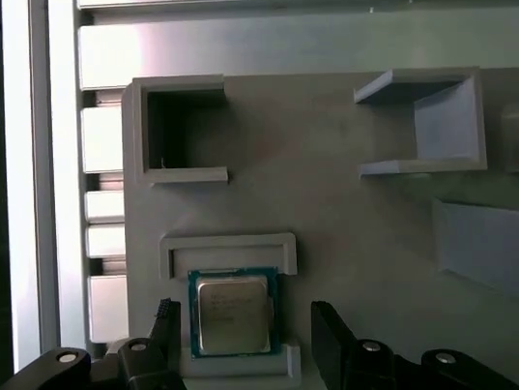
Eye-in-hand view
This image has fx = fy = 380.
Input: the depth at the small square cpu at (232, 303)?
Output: about 15.9 cm
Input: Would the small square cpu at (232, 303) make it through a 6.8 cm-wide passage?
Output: yes
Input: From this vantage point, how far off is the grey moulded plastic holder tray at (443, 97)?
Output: about 15.2 cm
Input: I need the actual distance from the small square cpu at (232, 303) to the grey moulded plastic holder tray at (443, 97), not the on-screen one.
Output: about 12.0 cm
